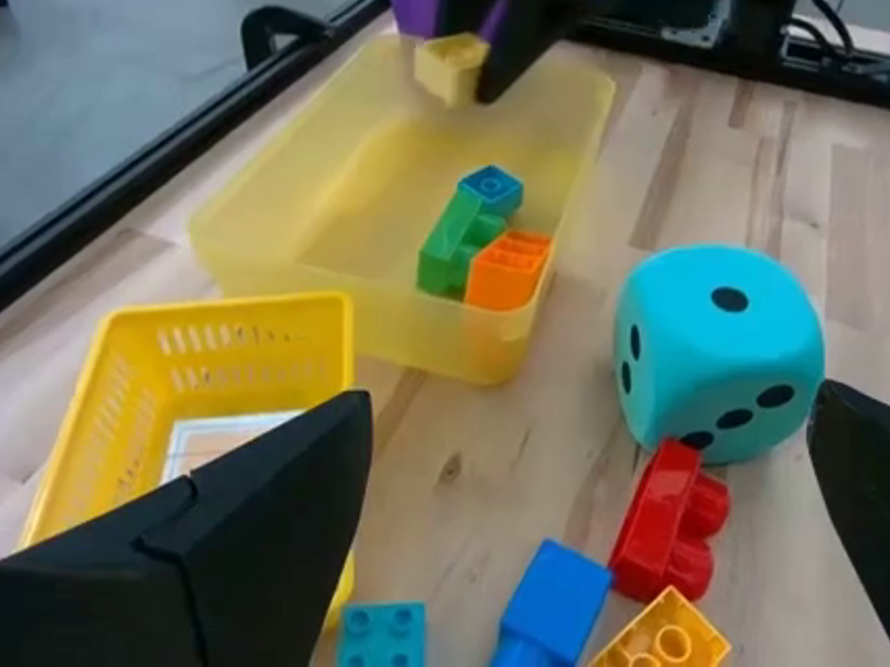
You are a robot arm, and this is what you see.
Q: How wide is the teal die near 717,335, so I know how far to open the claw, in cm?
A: approximately 9.7 centimeters
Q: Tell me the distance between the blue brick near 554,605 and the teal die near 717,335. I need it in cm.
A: approximately 12.9 centimeters
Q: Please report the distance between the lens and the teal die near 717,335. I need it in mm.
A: approximately 293 millimeters
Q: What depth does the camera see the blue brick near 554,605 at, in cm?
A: approximately 25.6 centimeters
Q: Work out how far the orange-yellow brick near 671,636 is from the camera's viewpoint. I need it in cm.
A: approximately 26.1 centimeters
